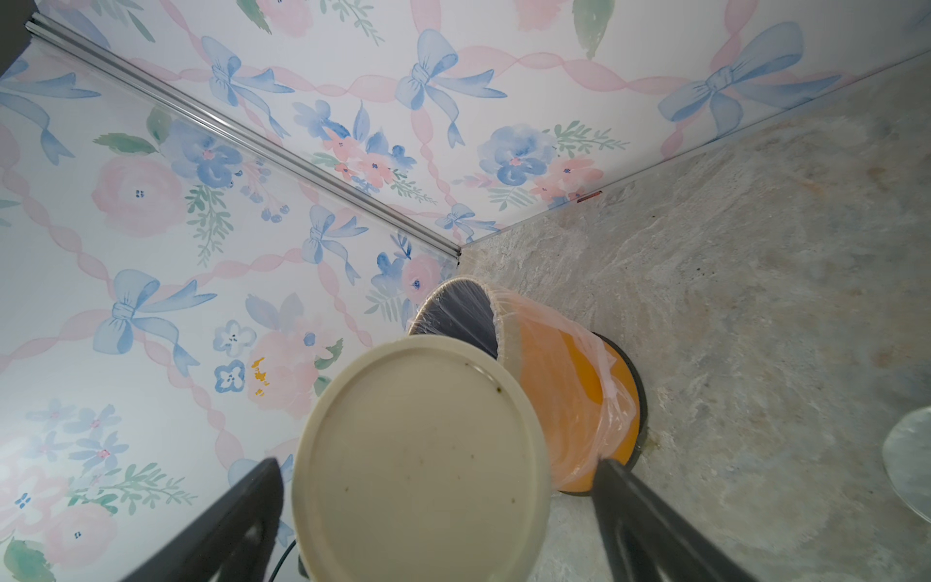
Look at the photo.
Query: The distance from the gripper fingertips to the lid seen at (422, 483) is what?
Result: about 0.4 inches
